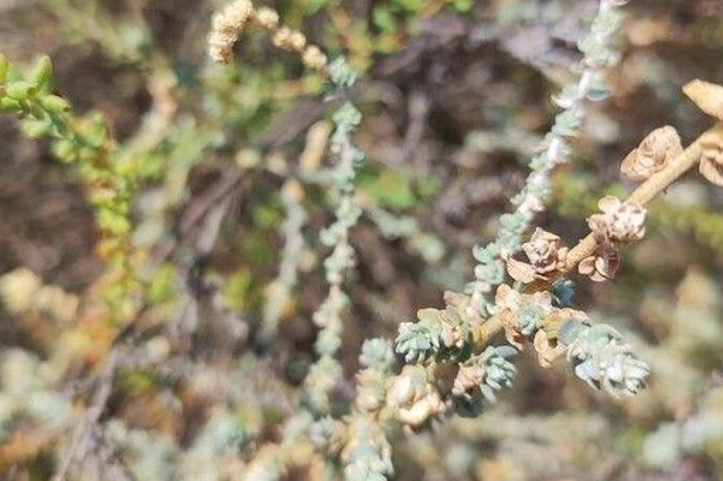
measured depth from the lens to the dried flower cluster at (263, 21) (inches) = 6.1
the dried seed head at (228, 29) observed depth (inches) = 5.8
